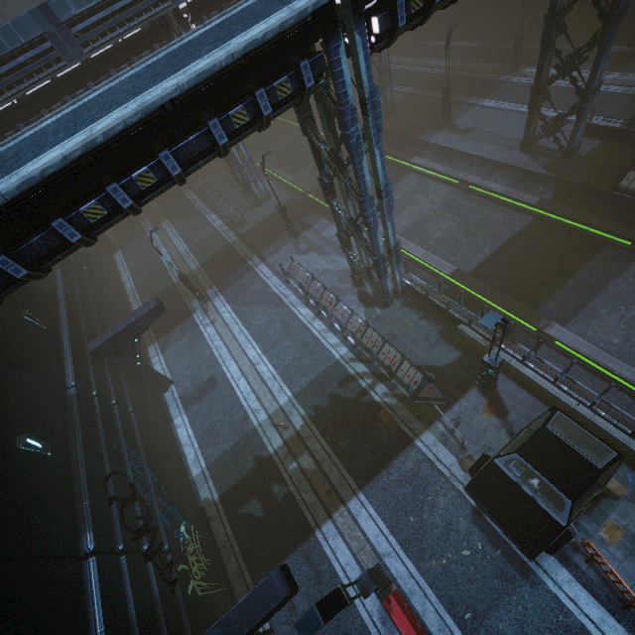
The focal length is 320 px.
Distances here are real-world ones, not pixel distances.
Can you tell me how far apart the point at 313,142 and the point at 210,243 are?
612 inches

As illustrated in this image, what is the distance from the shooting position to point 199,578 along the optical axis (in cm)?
1073

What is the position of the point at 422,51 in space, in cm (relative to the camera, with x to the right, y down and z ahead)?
(1097, -2793, 3328)

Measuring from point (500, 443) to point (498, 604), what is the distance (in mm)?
4681

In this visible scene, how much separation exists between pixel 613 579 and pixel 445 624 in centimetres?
478

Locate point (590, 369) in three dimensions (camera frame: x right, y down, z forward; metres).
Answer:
(11.08, 2.11, 12.87)

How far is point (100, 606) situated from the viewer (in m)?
7.17

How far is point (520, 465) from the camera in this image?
382 inches

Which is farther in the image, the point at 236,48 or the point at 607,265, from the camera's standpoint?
the point at 607,265

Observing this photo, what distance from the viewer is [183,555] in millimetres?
10477

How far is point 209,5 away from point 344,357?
20278mm

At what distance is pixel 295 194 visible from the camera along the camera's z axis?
26.9 meters

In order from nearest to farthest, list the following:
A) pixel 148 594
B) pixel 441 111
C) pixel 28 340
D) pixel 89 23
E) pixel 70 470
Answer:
pixel 148 594 < pixel 70 470 < pixel 28 340 < pixel 89 23 < pixel 441 111

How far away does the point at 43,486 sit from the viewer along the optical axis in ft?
26.8

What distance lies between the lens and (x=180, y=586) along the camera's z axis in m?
9.48

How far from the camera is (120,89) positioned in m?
7.74

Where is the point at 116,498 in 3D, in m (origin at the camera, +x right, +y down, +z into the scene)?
(-6.13, 5.52, 9.69)

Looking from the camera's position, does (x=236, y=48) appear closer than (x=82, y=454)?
Yes

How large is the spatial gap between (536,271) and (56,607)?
21.0m

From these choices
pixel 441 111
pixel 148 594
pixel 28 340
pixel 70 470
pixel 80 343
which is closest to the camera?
pixel 148 594

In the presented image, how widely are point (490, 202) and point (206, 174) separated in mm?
26536

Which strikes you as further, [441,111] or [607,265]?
[441,111]

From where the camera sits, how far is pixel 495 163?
801 inches
